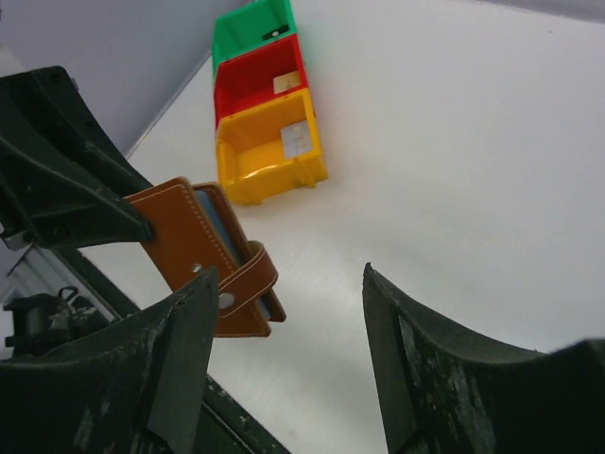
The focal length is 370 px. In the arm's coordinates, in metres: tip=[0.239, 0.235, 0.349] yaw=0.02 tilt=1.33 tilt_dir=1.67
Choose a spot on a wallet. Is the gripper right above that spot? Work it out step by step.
Wallet: at (198, 234)
Where the gripper would land: (390, 360)
Error right in the image ≈ -0.063 m
Error up in the image ≈ 0.040 m
Image right, in the arm's axes = (cos(yaw), sin(yaw)) = (cos(0.02), sin(0.02)) = (1.000, 0.020)
Image up, in the arm's axes = (-sin(yaw), cos(yaw)) = (-0.020, 1.000)
Move = error right × image right + error up × image up = -0.063 × (1.000, 0.020) + 0.040 × (-0.020, 1.000) = (-0.064, 0.039) m
Goal = tip + move = (0.239, 0.235) + (-0.064, 0.039) = (0.175, 0.274) m
Distance to move = √((-0.064)² + 0.039²) = 0.075 m
Lined up (within 0.02 m)? 0.075 ≥ 0.02, so no
